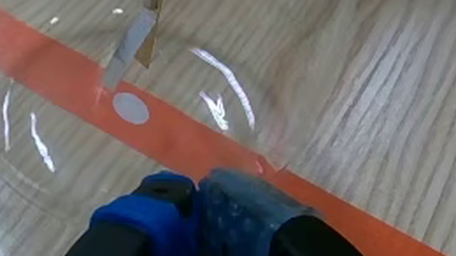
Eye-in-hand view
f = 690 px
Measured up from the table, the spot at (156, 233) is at 6.7 cm.
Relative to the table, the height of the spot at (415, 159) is 0.0 cm.
